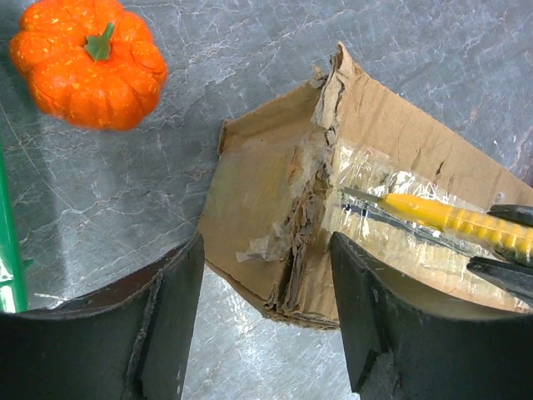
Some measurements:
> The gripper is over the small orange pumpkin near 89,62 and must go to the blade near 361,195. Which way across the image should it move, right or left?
Right.
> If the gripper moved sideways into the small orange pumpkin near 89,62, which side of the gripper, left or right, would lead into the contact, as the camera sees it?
Left.
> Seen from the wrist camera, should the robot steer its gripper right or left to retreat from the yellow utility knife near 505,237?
Left.
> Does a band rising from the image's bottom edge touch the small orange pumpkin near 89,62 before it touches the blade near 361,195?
No.
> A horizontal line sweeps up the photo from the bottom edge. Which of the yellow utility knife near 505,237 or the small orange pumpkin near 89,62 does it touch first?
The yellow utility knife.
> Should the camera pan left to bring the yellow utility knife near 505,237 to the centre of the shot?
No.
